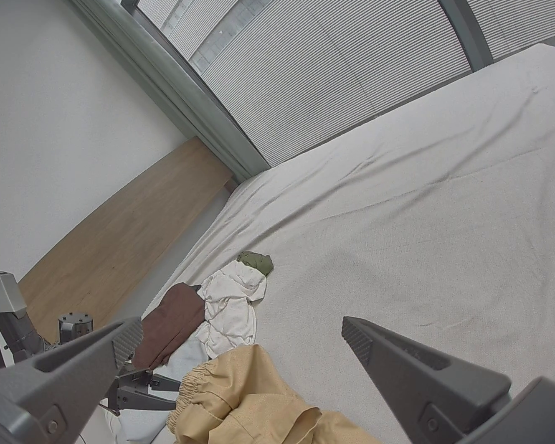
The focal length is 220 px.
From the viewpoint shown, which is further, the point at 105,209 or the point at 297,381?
the point at 105,209

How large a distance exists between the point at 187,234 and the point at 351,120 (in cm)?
112.9

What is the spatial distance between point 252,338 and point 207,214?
1026 mm

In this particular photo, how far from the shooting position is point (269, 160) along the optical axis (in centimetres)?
145.9

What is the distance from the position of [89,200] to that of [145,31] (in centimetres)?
112.5

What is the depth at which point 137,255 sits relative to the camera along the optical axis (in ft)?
2.887

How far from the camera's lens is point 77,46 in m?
0.791

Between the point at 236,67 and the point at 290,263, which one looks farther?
the point at 236,67

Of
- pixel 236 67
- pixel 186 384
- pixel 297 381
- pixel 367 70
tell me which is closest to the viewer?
pixel 186 384

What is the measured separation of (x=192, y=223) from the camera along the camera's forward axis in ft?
3.976

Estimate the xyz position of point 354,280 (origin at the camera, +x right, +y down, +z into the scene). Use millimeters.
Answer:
(146, 109, 395)

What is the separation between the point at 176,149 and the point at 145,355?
1151 millimetres

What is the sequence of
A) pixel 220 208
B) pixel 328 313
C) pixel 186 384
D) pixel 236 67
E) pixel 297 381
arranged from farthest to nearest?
pixel 220 208
pixel 236 67
pixel 328 313
pixel 297 381
pixel 186 384

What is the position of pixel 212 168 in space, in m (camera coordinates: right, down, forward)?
(-0.432, -0.357, 1.379)

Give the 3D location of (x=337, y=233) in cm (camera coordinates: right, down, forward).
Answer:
(14.6, 2.8, 52.2)

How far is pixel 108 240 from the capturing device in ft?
2.602

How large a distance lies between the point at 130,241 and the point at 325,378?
0.973 meters

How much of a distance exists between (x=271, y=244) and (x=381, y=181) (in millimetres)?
364

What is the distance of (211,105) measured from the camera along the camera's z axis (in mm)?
1177

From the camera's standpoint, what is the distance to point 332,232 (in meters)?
0.540

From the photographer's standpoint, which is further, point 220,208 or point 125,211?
point 220,208

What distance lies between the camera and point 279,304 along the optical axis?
0.463m

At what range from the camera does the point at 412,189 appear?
465 millimetres
